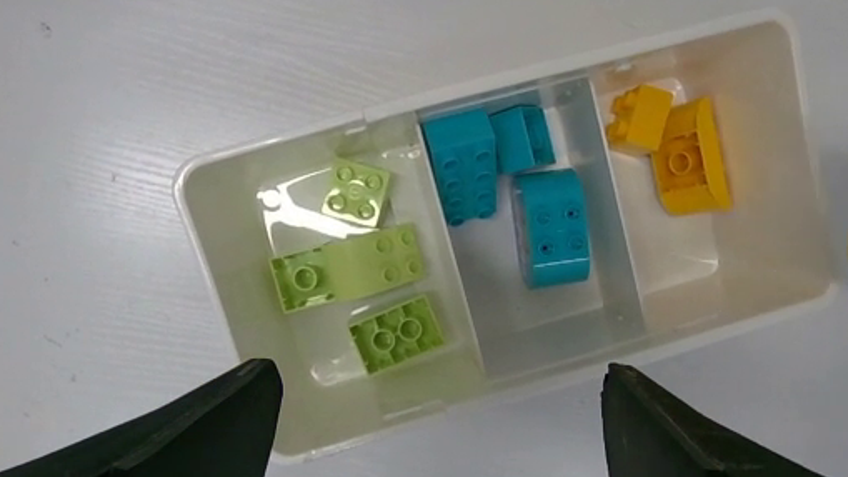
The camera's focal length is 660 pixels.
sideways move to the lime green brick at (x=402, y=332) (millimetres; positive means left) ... 26
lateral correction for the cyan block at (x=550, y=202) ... right
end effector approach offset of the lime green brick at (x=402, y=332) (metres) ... 0.14
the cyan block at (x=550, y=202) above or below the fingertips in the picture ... above
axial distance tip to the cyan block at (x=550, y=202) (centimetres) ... 18
